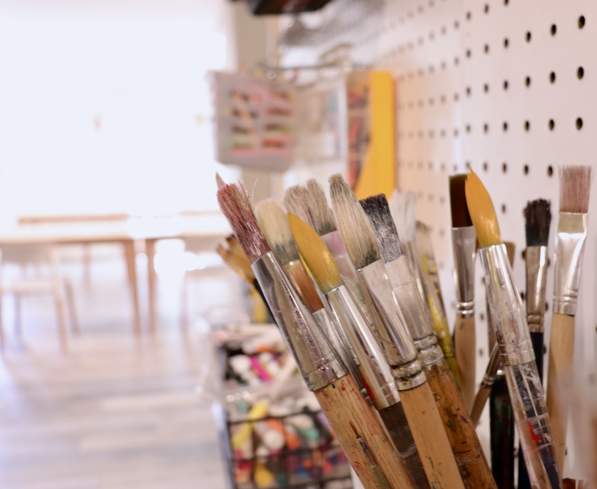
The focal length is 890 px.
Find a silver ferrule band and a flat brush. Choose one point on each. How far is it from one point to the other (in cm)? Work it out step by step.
Silver ferrule band: pixel (297, 326), depth ~ 42.7 cm
Flat brush: pixel (566, 294), depth ~ 44.8 cm
Offset in the image plane ~ 13.5 cm
Depth offset = 44.8 - 42.7 = 2.1 cm
Total distance = sqrt(offset in the image plane**2 + depth offset**2) = sqrt(13.5**2 + 2.1**2) = 13.7 cm
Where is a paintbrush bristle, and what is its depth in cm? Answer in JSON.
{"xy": [353, 224], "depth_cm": 42.6}
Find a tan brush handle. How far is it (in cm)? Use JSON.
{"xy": [560, 380], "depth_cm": 44.8}
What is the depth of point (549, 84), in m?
0.52
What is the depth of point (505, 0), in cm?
56.0
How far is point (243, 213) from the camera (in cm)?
43.8
